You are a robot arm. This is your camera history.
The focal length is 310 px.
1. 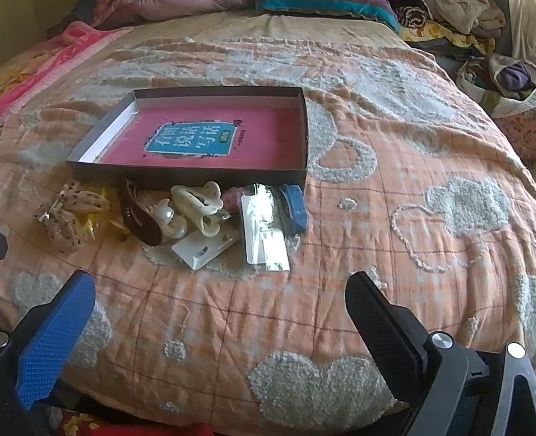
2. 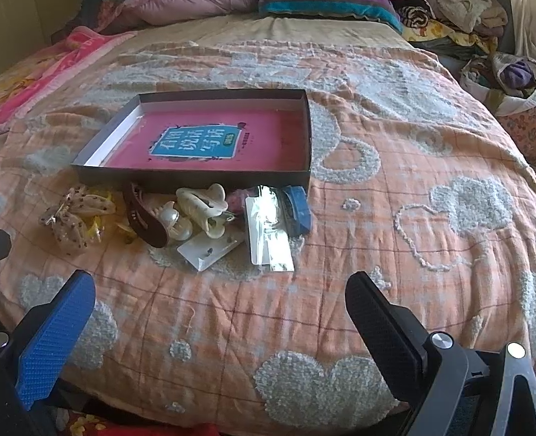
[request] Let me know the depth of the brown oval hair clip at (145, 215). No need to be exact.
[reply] Close to 29 centimetres.
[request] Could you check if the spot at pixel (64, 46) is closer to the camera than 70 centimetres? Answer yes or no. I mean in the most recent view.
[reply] no
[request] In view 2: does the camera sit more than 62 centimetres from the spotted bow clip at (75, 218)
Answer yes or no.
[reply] no
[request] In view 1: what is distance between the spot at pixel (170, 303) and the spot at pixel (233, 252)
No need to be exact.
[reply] It's about 8 centimetres.
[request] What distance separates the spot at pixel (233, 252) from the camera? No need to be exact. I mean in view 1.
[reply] Depth: 30 centimetres.
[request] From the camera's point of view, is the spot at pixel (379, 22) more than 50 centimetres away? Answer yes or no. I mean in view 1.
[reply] yes
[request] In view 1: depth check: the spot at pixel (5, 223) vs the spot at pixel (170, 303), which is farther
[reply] The spot at pixel (5, 223) is farther.
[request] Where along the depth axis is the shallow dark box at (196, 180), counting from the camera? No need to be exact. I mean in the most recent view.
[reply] About 33 centimetres.
